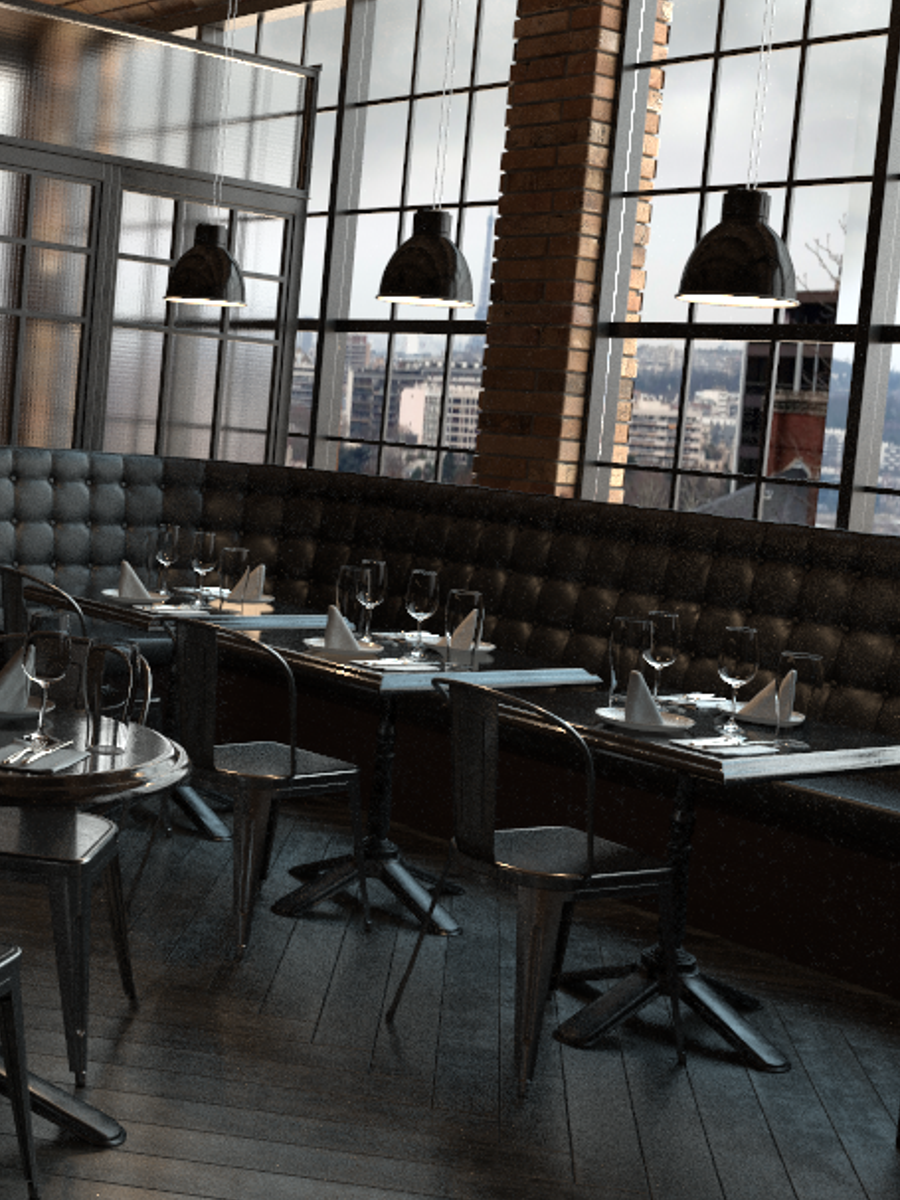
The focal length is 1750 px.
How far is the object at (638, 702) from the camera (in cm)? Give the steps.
Edge pixels: (628, 673), (690, 728)
True size ~ 19.6 cm
Apparent size = sqrt((690 - 628)**2 + (728 - 673)**2) = 83 px
Depth = focal length * true size / apparent size = 1750 * 19.6 / 83 = 413.3 cm
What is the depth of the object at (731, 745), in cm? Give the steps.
Edge pixels: (670, 744), (777, 744)
True size ~ 24.0 cm
Apparent size = 777 - 670 = 107 px
Depth = focal length * true size / apparent size = 1750 * 24.0 / 107 = 392.5 cm
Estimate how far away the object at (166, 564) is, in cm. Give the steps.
Edge pixels: (171, 524), (164, 597)
True size ~ 25.9 cm
Apparent size = sqrt((171 - 164)**2 + (597 - 524)**2) = 73 px
Depth = focal length * true size / apparent size = 1750 * 25.9 / 73 = 620.9 cm
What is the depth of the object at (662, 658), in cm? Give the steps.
Edge pixels: (665, 611), (653, 697)
True size ~ 21.8 cm
Apparent size = sqrt((665 - 653)**2 + (697 - 611)**2) = 87 px
Depth = focal length * true size / apparent size = 1750 * 21.8 / 87 = 438.5 cm
